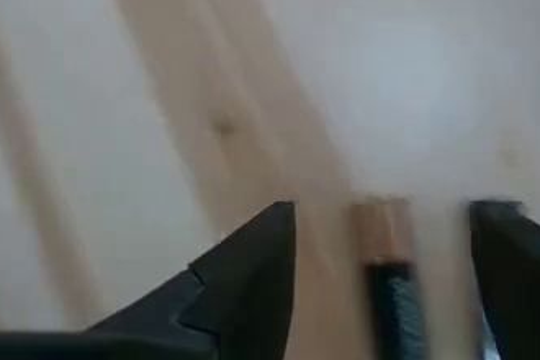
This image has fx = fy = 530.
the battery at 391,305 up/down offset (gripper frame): 3 centimeters down
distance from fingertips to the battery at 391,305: 3 centimeters
